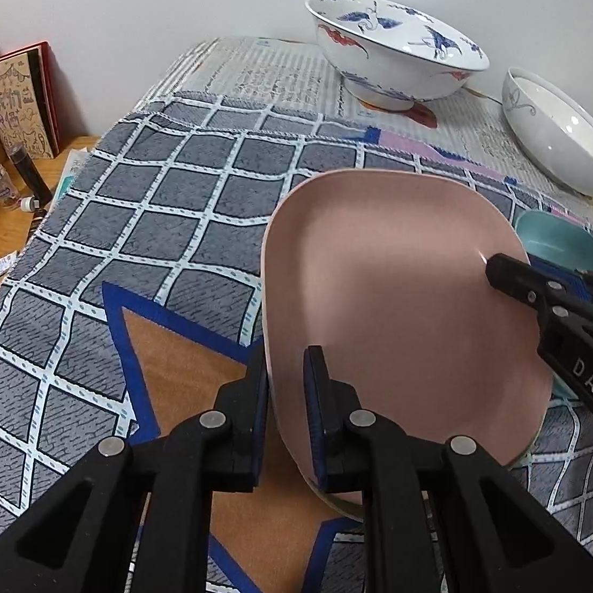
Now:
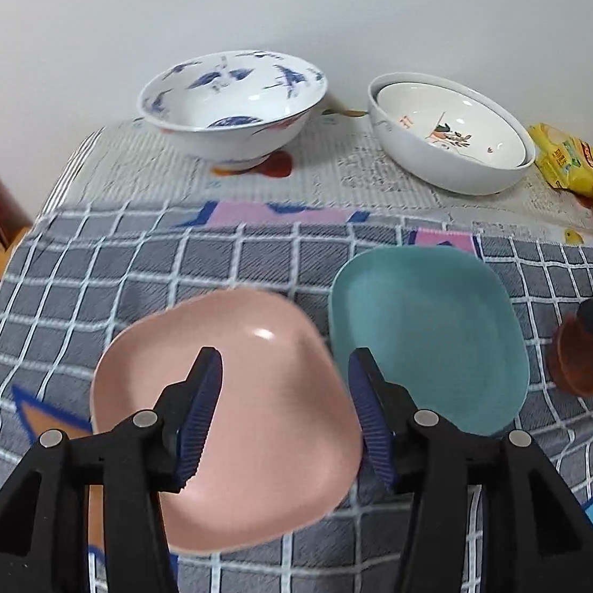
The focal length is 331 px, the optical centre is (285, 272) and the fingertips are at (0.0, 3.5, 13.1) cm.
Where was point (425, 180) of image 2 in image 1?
[546, 168]
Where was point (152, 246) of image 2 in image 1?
[320, 149]
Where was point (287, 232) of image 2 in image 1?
[462, 174]
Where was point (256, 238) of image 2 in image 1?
[435, 170]
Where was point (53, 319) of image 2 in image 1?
[174, 207]
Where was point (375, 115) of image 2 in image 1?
[519, 98]
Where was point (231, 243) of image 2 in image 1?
[412, 168]
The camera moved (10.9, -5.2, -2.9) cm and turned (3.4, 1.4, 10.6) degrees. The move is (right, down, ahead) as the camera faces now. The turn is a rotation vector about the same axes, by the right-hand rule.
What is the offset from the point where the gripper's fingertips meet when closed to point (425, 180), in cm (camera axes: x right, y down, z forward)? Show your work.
Same point in image 1: (546, 168)
Lens distortion: too large to triangulate
Depth by eye ≈ 29.0 cm
Right of the camera ≈ 13.4 cm
Down from the camera ≈ -8.9 cm
From the fingertips = (right, down, depth) − fingertips = (13.4, -8.9, 29.0) − (0.0, 3.5, 13.1) = (13.4, -12.4, 15.9) cm
Between the fingers? no
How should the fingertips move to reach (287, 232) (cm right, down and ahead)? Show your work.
Same point in image 1: (462, 174)
Lens distortion: too large to triangulate
Depth by eye ≈ 24.7 cm
Right of the camera = (x − centre x) × depth ÷ focal length = (287 − 285) × 24.7 ÷ 331 = 0.1 cm
Down from the camera = (y − centre y) × depth ÷ focal length = (232 − 272) × 24.7 ÷ 331 = -3.0 cm
From the fingertips = (right, down, depth) − fingertips = (0.1, -3.0, 24.7) − (0.0, 3.5, 13.1) = (0.1, -6.5, 11.6) cm
Between the fingers? no
